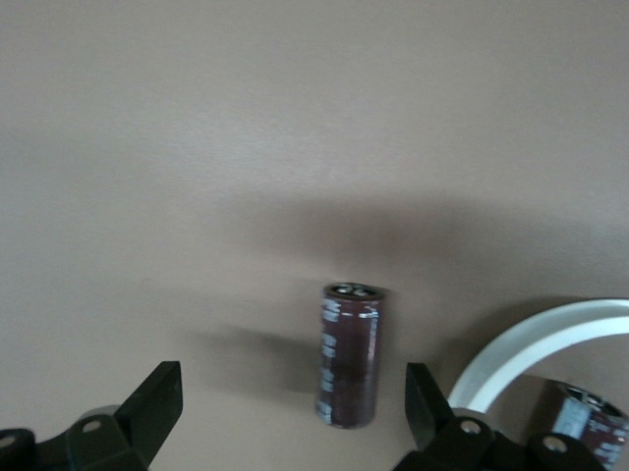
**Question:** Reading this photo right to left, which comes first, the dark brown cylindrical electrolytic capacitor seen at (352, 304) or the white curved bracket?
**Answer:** The white curved bracket

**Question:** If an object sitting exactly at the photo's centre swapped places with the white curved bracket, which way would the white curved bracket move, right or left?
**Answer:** Left

